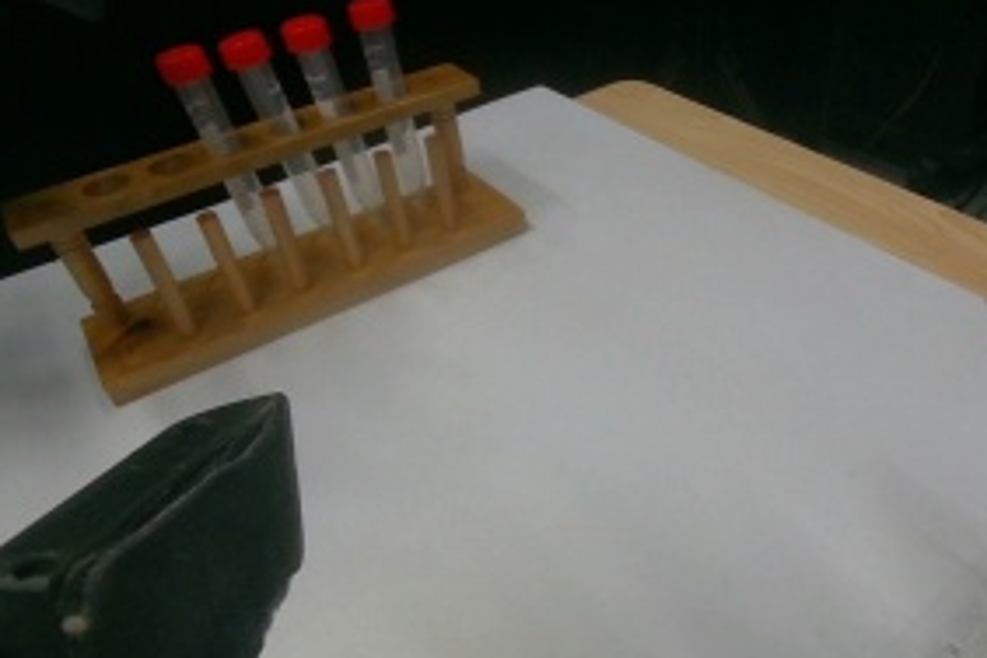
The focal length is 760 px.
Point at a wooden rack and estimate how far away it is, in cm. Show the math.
Pixel: (166, 334)
Edge pixels: (86, 295), (462, 163)
Size in pixels = √((462 − 86)² + (295 − 163)²) = 398 px
Real size ≈ 21.2 cm
Depth = focal length × real size / size in pixels = 760 × 21.2 / 398 = 40.5 cm
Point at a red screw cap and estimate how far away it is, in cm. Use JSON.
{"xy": [243, 47], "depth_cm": 35.8}
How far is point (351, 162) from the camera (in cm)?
42.2
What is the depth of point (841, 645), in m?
0.257
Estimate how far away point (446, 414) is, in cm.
35.3
